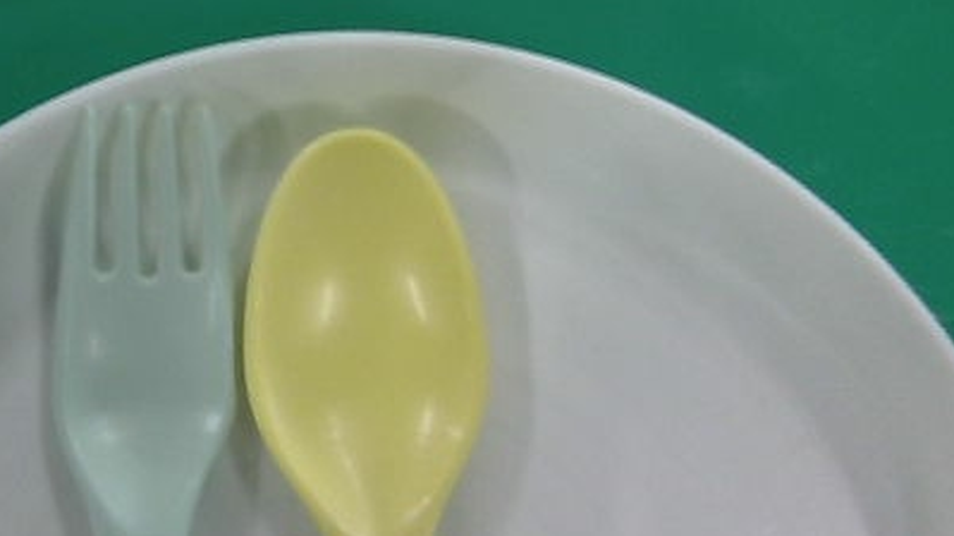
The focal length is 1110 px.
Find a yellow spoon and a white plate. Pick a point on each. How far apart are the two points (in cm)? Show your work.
Yellow spoon: pixel (364, 319), depth ≈ 15.2 cm
White plate: pixel (701, 484), depth ≈ 15.5 cm
Difference in the image plane ≈ 5.3 cm
Depth difference = 15.5 − 15.2 = 0.3 cm
Straight-line distance = √(difference in the image plane² + depth difference²) = √(5.3² + 0.3²) = 5.3 cm
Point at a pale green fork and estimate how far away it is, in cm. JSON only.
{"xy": [139, 340], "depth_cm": 15.2}
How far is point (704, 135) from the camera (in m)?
0.147
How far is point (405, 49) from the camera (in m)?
0.150
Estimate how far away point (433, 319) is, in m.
0.152
